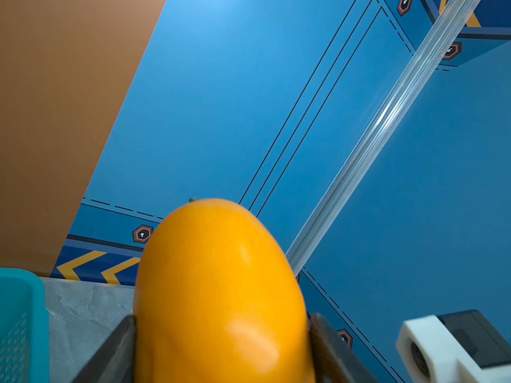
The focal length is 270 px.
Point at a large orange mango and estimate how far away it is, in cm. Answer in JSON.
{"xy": [224, 359], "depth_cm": 7.1}
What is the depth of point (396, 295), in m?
0.587
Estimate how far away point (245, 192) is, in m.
0.633
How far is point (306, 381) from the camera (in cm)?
7.7
